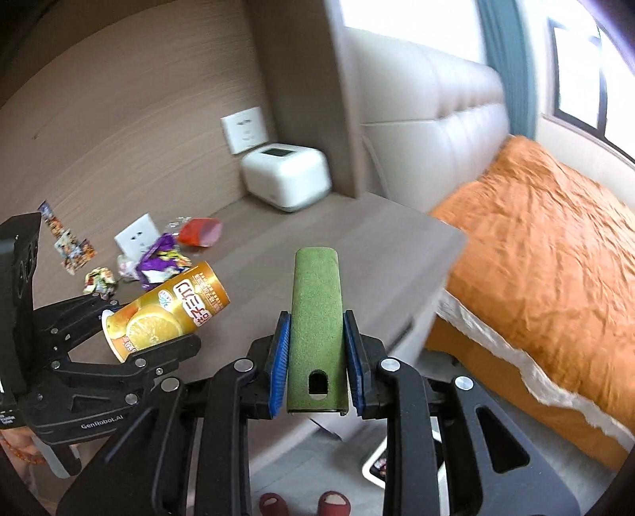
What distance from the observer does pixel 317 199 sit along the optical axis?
443 millimetres

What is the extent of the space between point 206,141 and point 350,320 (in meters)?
0.463

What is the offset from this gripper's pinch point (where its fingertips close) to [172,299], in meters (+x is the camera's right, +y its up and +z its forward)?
(-0.091, 0.013, 0.004)

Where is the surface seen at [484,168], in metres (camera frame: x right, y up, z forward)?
(0.810, 0.447, 0.909)

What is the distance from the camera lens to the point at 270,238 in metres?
0.390

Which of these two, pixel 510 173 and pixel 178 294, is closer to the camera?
pixel 178 294

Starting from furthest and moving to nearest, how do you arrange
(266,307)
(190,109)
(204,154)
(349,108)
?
(204,154), (190,109), (349,108), (266,307)

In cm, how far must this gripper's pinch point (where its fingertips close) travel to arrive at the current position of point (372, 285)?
17.0

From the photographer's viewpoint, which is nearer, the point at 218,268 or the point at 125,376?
the point at 125,376

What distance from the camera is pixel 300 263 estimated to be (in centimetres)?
13.2

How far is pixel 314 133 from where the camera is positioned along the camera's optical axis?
40.4cm

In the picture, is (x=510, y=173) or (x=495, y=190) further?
(x=510, y=173)

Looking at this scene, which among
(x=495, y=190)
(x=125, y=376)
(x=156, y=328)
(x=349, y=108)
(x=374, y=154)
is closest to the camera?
(x=125, y=376)

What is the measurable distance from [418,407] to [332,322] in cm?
6.0

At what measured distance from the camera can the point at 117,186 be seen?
32.5cm

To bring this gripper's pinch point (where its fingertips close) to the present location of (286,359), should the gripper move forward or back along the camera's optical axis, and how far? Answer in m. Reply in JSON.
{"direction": "back", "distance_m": 0.031}

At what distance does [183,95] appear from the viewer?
1.071 ft

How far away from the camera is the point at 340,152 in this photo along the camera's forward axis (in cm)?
38.7

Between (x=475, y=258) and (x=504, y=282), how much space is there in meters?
0.115

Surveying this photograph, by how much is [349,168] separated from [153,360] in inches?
15.37

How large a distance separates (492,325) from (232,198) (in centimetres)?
73.5

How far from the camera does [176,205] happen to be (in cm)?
42.7

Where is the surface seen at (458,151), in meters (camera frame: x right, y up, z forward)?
(0.488, 0.378, 0.671)

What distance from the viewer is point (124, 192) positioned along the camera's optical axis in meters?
0.339

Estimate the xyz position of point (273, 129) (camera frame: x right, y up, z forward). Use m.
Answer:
(-0.095, 0.295, 0.482)

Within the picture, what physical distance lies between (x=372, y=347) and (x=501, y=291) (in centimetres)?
64.2

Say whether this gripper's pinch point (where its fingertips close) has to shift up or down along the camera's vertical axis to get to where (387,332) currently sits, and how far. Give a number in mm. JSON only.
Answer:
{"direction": "down", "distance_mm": 36}
